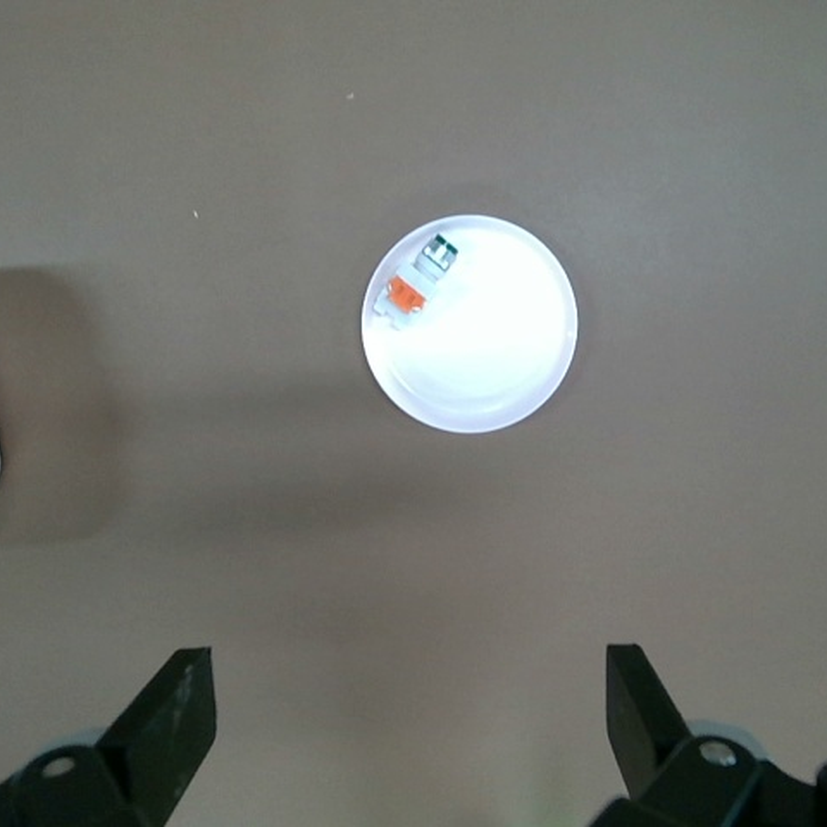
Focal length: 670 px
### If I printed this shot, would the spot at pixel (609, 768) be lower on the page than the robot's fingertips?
yes

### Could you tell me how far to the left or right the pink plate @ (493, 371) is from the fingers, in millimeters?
50 millimeters to the right

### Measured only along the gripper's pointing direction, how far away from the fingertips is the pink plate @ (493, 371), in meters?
0.435 meters

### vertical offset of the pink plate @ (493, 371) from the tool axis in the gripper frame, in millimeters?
49 millimeters up

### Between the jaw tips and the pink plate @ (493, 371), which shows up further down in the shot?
the jaw tips

